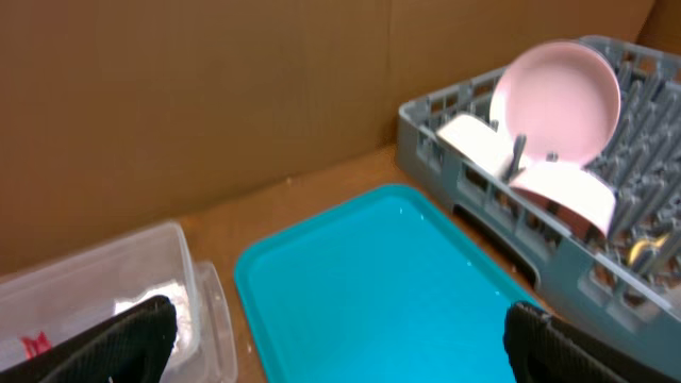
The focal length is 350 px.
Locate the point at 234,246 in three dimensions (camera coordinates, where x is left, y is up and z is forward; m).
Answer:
(0.164, -0.082, 0.528)

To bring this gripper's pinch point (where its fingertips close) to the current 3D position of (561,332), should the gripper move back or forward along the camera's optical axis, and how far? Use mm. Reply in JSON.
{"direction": "back", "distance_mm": 22}

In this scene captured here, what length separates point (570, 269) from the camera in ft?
1.20

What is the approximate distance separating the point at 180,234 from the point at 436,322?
323mm

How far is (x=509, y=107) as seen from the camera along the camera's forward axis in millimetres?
550

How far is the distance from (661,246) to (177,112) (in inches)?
25.30

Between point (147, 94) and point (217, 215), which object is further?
point (217, 215)

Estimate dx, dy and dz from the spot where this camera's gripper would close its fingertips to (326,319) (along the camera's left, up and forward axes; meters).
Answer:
(0.018, -0.122, 0.328)

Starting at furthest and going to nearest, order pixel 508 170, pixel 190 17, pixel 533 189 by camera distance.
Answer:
pixel 508 170 → pixel 190 17 → pixel 533 189

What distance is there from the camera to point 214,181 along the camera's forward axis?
57.7cm

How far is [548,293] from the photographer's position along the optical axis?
0.40 metres

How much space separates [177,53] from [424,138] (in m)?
0.36

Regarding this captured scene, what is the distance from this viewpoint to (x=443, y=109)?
618 millimetres

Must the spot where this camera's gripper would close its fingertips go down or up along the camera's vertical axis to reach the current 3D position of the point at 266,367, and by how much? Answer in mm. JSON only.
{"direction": "down", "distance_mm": 159}

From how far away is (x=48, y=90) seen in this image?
1.345ft

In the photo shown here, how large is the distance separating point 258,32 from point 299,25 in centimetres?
5.8

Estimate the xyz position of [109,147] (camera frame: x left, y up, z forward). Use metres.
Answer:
(0.324, 0.063, 0.478)

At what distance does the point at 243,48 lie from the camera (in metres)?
0.46

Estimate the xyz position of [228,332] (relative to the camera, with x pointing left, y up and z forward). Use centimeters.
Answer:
(13.9, -17.2, 42.3)

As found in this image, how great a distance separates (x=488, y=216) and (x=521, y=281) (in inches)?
3.54

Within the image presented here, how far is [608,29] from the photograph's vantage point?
72.1 cm

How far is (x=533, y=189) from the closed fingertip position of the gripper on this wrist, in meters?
0.36

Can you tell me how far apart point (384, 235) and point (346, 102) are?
233 mm

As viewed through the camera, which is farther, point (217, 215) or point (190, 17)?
point (217, 215)

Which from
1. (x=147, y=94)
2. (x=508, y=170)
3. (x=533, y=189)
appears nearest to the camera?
(x=533, y=189)

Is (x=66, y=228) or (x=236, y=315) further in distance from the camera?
(x=66, y=228)

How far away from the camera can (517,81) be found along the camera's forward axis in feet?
1.74
